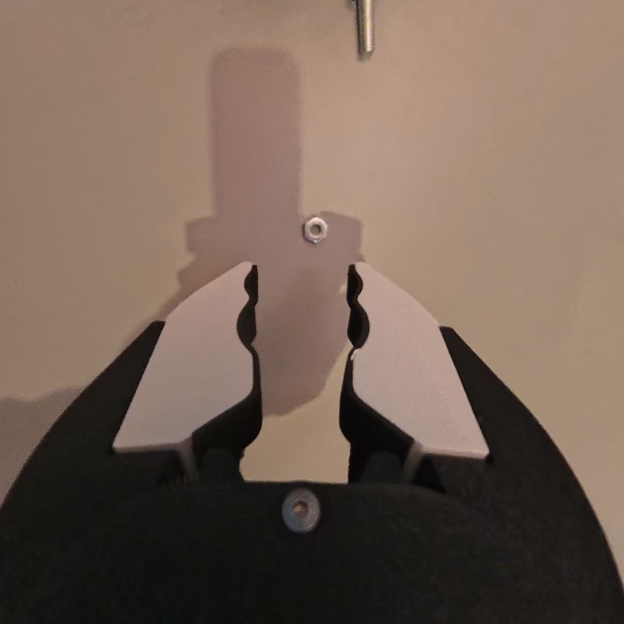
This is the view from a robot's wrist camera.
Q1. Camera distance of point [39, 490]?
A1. 5.6 cm or so.

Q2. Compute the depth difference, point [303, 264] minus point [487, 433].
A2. Around 12.9 cm deeper.

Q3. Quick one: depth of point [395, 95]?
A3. I'd say 17.1 cm.

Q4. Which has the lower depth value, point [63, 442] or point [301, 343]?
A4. point [63, 442]

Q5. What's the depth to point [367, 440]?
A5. It's 7.4 cm away.

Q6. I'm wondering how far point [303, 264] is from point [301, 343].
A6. roughly 5.3 cm

